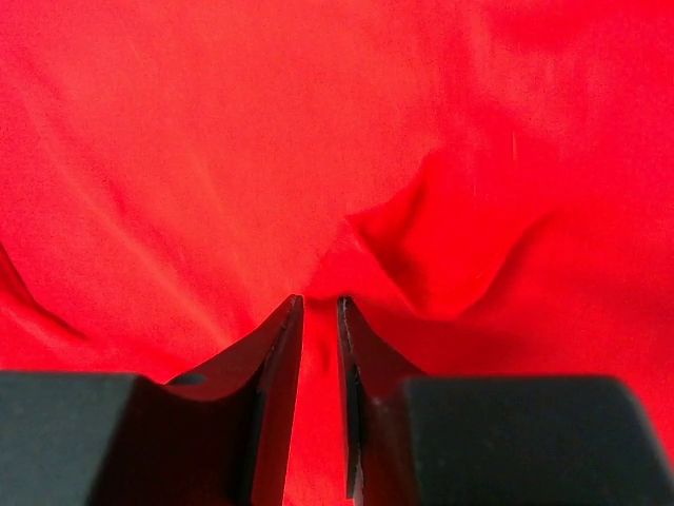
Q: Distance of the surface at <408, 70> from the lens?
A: approximately 15.3 centimetres
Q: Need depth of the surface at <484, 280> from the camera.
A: approximately 15.1 centimetres
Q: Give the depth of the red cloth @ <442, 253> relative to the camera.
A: approximately 15.9 centimetres
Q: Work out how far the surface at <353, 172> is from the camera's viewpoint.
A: approximately 16.9 centimetres
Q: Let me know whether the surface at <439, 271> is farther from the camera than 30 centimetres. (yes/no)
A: no
